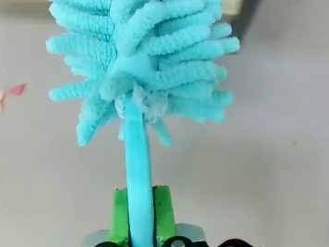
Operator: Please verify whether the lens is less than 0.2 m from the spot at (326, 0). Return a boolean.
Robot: False
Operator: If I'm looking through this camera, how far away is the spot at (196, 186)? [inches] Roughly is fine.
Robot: 15 in.
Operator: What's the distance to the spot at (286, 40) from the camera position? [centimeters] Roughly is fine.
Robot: 35 cm.
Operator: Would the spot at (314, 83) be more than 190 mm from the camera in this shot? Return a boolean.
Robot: True
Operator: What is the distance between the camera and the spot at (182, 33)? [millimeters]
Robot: 132 mm.
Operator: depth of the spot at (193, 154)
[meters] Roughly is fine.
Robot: 0.39 m.
